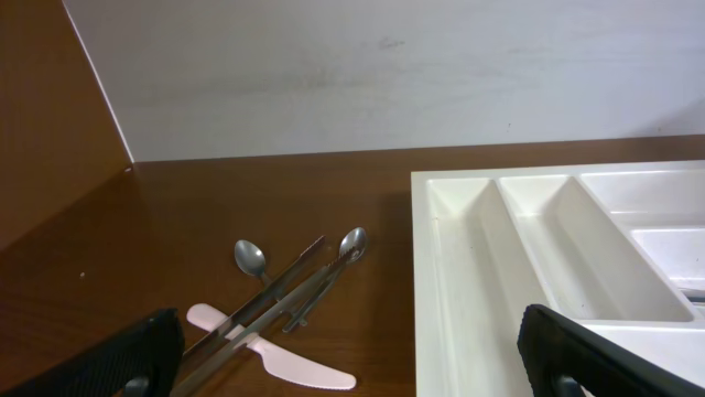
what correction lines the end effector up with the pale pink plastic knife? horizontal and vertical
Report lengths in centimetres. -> 5.0 to the left, 16.2 down
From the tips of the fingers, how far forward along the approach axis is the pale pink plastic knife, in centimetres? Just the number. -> 11.8
